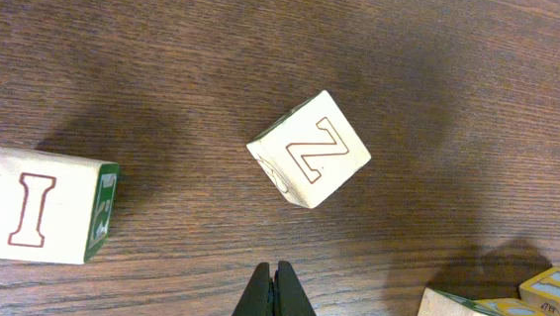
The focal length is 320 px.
How far does the camera sit from the spot at pixel <321, 89>? (in centimeters) Round it. -> 14
So how far away from us is the spot at pixel <351, 41> in this picture? (in centimeters) Round it. -> 15
Camera distance of the spot at pixel <338, 211>? (in centimeters) Round it. -> 15
Which of these is closer to the viewer: the spot at pixel <19, 136> or the spot at pixel <460, 35>? -> spot at pixel <19, 136>
